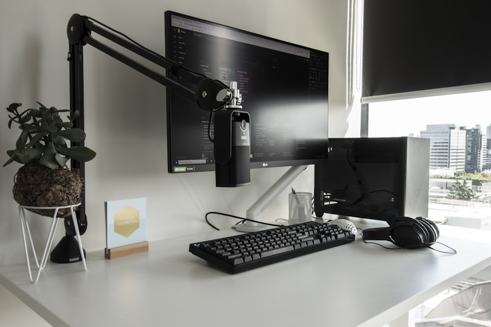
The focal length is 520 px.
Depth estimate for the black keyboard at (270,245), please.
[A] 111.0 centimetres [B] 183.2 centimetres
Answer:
A
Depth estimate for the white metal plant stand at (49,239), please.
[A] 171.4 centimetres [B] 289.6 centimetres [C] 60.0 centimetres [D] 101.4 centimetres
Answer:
D
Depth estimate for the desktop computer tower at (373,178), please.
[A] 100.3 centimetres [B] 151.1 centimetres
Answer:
B
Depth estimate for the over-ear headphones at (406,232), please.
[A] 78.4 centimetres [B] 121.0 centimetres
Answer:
B
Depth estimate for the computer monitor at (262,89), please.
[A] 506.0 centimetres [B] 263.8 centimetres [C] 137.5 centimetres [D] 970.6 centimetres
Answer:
C
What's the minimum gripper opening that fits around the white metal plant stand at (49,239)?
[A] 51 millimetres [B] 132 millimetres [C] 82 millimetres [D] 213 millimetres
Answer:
B
